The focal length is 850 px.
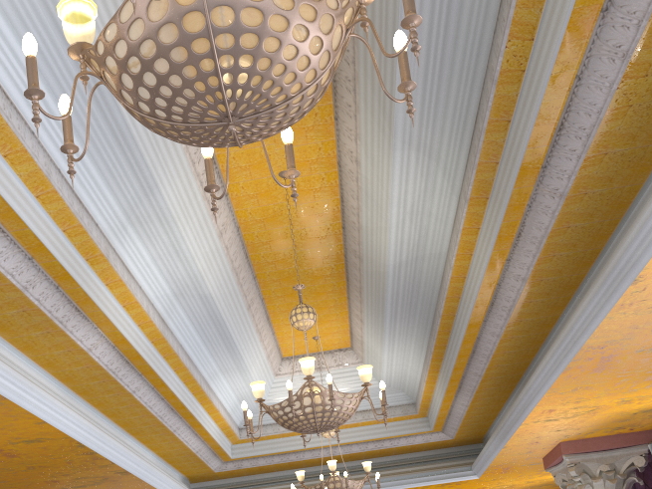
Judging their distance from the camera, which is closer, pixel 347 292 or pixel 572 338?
pixel 572 338

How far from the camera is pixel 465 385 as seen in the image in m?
9.42

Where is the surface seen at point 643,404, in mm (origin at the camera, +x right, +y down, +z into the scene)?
(3159, 1574, 8617)

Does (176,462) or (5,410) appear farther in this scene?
(176,462)

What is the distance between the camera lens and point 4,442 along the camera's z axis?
21.7 ft

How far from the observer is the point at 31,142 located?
4785mm

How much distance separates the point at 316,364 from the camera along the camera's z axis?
11.1 meters

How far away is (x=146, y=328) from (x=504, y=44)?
150 inches

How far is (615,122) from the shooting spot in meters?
4.76

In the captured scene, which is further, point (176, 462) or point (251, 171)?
point (176, 462)

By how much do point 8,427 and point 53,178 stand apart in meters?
2.25

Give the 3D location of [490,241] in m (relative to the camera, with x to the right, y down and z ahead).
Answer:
(1.12, 0.00, 6.20)

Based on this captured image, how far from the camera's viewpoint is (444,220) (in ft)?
22.1

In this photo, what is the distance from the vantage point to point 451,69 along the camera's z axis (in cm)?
523

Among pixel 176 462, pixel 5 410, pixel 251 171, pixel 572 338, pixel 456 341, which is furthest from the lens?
pixel 176 462

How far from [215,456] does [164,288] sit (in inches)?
182

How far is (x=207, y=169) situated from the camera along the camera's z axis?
3030mm

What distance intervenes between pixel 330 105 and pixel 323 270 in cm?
274

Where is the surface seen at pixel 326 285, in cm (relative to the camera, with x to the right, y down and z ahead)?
(1, 42, 915)

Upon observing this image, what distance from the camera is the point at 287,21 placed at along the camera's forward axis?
2.38 meters

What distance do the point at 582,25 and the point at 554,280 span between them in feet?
9.27

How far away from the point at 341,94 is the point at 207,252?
1.85 meters

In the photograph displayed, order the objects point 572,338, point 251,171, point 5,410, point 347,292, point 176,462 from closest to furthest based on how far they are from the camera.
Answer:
point 5,410, point 572,338, point 251,171, point 347,292, point 176,462
